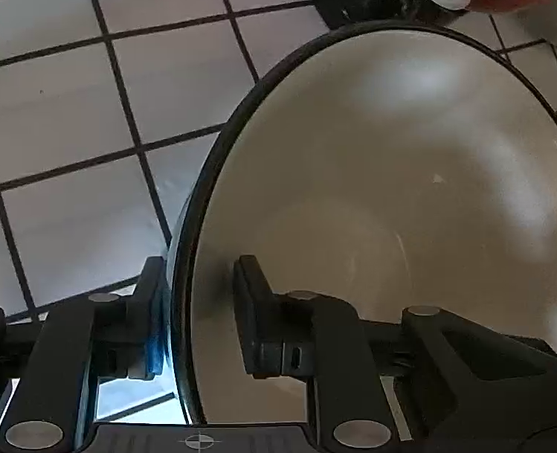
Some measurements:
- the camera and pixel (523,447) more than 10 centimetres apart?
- nope
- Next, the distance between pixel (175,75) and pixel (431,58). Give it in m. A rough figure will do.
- 0.08 metres
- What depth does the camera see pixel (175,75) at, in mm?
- 168 millimetres
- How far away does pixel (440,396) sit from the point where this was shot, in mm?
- 77 millimetres
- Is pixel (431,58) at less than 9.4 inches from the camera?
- yep
